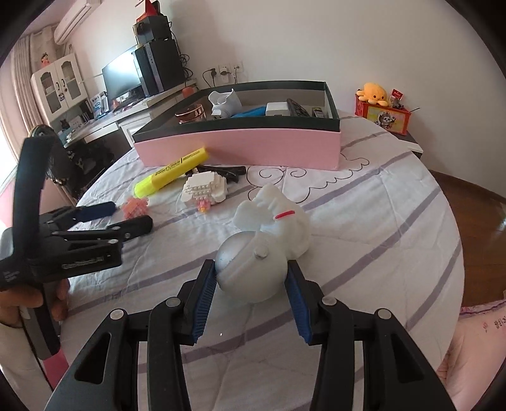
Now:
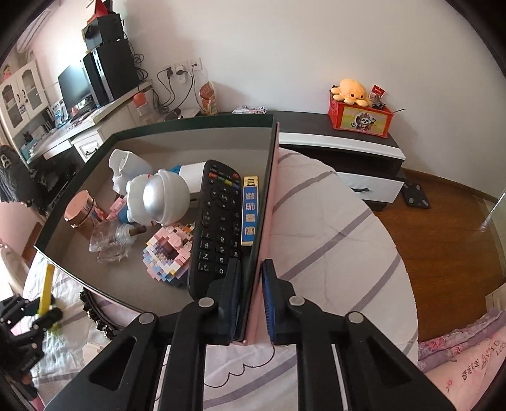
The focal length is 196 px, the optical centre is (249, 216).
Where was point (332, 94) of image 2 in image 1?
[357, 96]
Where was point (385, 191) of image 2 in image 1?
hidden
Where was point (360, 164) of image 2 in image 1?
hidden
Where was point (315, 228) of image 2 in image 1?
[358, 132]
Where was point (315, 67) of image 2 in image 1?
[342, 73]
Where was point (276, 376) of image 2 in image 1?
[359, 183]
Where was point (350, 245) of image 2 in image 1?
[380, 139]
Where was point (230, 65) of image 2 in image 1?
[269, 69]
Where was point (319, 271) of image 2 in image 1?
[365, 145]
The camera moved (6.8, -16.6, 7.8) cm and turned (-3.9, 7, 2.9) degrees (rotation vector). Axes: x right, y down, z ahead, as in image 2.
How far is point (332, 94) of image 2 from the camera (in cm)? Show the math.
In image 1: (357, 96)
Lens distortion: too large to triangulate
Estimated depth ≈ 79.0 cm
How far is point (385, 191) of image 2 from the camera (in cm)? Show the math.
In image 1: hidden, so can't triangulate
Estimated depth ≈ 89.7 cm
